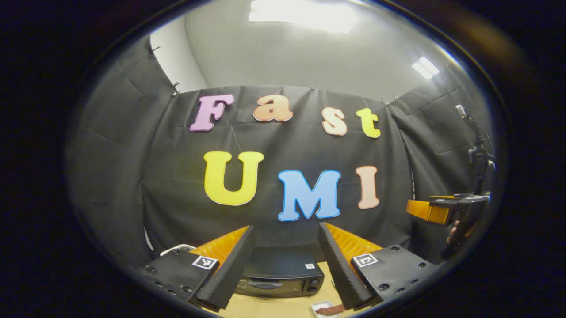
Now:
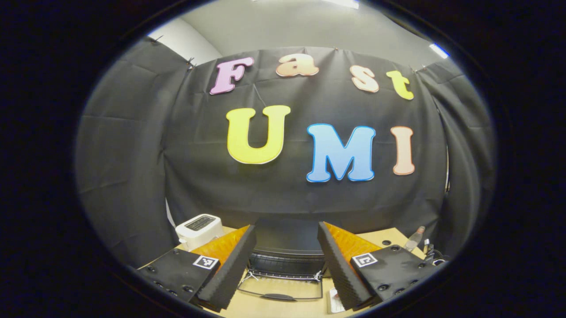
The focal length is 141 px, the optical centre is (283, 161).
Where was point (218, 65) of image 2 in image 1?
[200, 98]
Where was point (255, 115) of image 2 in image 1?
[231, 159]
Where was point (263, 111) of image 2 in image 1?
[239, 156]
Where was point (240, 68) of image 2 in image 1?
[221, 105]
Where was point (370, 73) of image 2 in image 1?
[340, 115]
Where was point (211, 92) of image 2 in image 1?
[191, 128]
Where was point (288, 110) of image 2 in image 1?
[261, 157]
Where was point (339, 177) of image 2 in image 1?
[308, 216]
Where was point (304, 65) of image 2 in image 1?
[280, 109]
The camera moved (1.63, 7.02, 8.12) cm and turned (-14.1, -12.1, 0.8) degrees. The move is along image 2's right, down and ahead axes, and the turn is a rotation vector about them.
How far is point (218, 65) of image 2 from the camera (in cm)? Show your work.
In image 1: (200, 98)
Lens distortion: too large to triangulate
Depth ~ 75.9 cm
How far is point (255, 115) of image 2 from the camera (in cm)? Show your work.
In image 1: (231, 159)
Lens distortion: too large to triangulate
Depth ~ 71.6 cm
